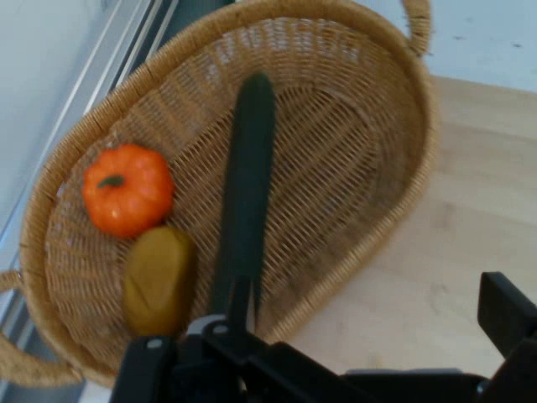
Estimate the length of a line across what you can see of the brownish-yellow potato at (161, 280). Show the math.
Actual size: about 5.7 cm
Opposite edges: (121, 279), (194, 282)
Size in pixels = sqrt((194 - 121)^2 + (282 - 279)^2) = 73 px
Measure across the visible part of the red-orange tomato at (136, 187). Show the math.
Actual size: about 7.7 cm
Opposite edges: (85, 205), (171, 176)
Size in pixels = sqrt((171 - 85)^2 + (205 - 176)^2) = 91 px
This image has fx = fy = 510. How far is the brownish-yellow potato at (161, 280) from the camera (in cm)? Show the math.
Distance from the camera = focal length * actual size / size in pixels = 510 * 5.7 / 73 = 39.8 cm
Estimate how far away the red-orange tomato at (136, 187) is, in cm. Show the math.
Distance from the camera = focal length * actual size / size in pixels = 510 * 7.7 / 91 = 43.2 cm
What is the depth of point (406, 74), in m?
0.408
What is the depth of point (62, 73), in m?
0.621
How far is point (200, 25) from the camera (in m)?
0.461
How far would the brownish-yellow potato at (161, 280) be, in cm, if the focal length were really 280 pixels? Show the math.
Distance from the camera = focal length * actual size / size in pixels = 280 * 5.7 / 73 = 21.9 cm
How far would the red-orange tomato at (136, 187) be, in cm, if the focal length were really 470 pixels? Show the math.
Distance from the camera = focal length * actual size / size in pixels = 470 * 7.7 / 91 = 39.8 cm
